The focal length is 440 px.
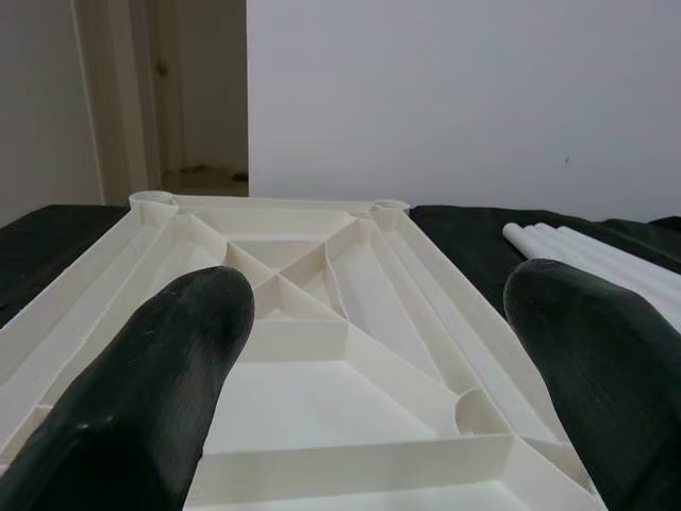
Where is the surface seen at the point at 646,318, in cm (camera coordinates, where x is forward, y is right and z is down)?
(6.9, 4.8, 1.0)

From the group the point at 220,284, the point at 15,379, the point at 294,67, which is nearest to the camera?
the point at 220,284

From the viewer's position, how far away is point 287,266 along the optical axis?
39.5cm

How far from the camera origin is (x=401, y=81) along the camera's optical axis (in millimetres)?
636

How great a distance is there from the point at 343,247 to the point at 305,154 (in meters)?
0.223

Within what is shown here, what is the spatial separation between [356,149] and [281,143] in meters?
0.115

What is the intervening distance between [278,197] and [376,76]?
0.231 metres

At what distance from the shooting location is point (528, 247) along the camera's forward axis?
0.552m

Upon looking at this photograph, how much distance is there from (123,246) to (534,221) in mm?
581

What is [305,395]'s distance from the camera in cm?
27.2

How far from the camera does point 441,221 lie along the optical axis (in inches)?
25.11

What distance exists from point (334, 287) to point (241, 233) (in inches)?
8.40

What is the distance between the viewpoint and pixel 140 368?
0.061 metres

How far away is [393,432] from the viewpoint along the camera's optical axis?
24.2 cm

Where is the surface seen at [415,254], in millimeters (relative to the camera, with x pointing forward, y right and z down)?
(477, 77, -1)

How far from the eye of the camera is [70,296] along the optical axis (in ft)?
1.022

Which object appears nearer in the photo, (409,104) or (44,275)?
(44,275)

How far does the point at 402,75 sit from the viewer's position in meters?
0.633

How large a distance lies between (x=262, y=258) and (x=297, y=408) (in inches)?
8.09

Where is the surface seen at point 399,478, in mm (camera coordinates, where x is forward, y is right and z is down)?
(197, 25, 102)

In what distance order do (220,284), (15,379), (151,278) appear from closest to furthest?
(220,284)
(15,379)
(151,278)

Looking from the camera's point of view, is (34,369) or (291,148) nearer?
(34,369)

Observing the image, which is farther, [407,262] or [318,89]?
[318,89]
